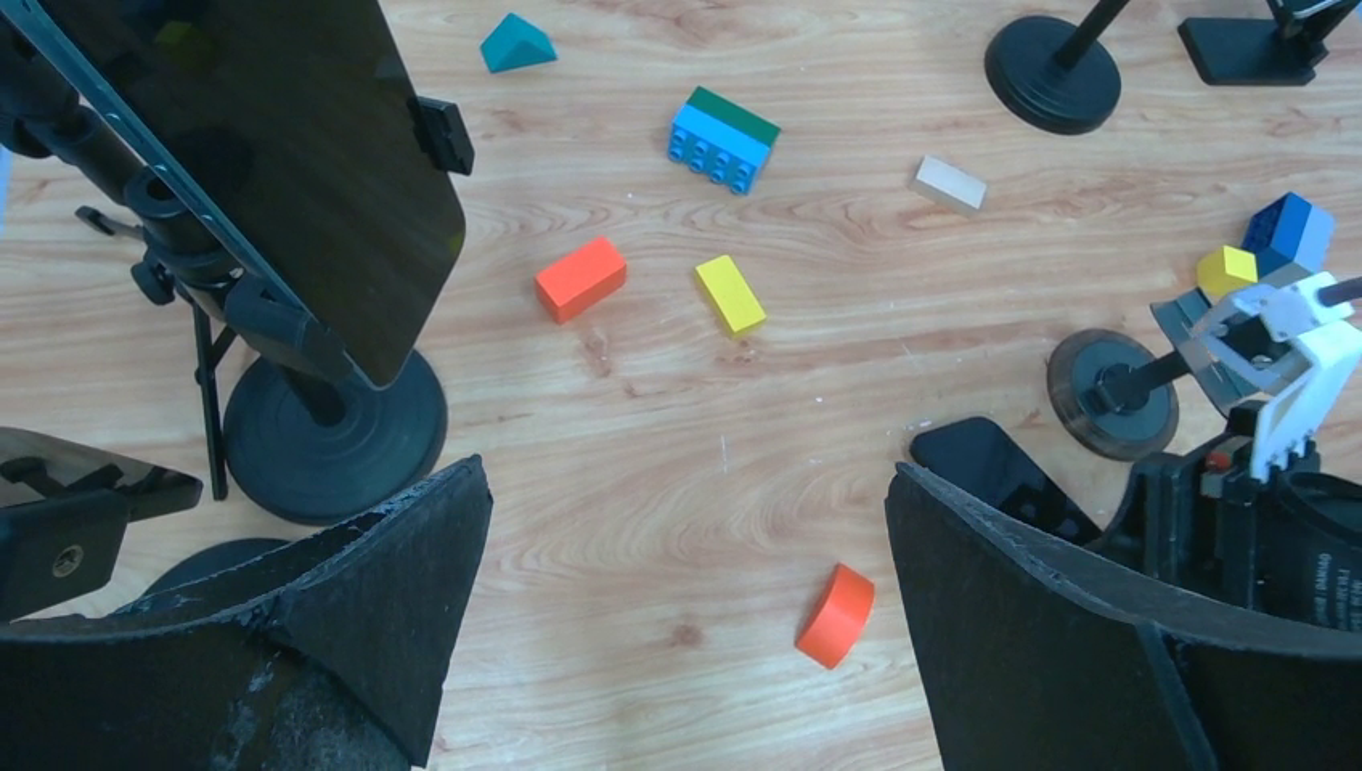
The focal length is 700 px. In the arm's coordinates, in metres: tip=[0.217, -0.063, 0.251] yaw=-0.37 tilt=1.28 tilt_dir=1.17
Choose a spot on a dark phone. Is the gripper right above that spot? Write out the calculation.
Dark phone: pixel (967, 450)
Spot straight below the gripper: (626, 594)
Offset right in the image ≈ 0.196 m
Offset up in the image ≈ 0.084 m
Image right, in the arm's axes = (cos(yaw), sin(yaw)) = (cos(-0.37), sin(-0.37)) = (0.932, -0.362)
Image up, in the arm's axes = (-sin(yaw), cos(yaw)) = (0.362, 0.932)
Move = offset right × image right + offset up × image up = 0.196 × (0.932, -0.362) + 0.084 × (0.362, 0.932) = (0.213, 0.007) m
Goal = tip + move = (0.217, -0.063) + (0.213, 0.007) = (0.430, -0.056) m
Length of the move = √(0.213² + 0.007²) = 0.213 m
Lined up (within 0.02 m)? 0.213 ≥ 0.02, so no
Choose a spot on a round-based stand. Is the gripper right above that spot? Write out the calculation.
Round-based stand: pixel (318, 473)
Spot straight below the gripper: (626, 594)
Offset right in the image ≈ -0.161 m
Offset up in the image ≈ 0.053 m
Image right, in the arm's axes = (cos(yaw), sin(yaw)) = (cos(-0.37), sin(-0.37)) = (0.932, -0.362)
Image up, in the arm's axes = (-sin(yaw), cos(yaw)) = (0.362, 0.932)
Move = offset right × image right + offset up × image up = -0.161 × (0.932, -0.362) + 0.053 × (0.362, 0.932) = (-0.131, 0.108) m
Goal = tip + move = (0.217, -0.063) + (-0.131, 0.108) = (0.086, 0.045) m
Length of the move = √((-0.131)² + 0.108²) = 0.170 m
Lined up (within 0.02 m)? 0.170 ≥ 0.02, so no
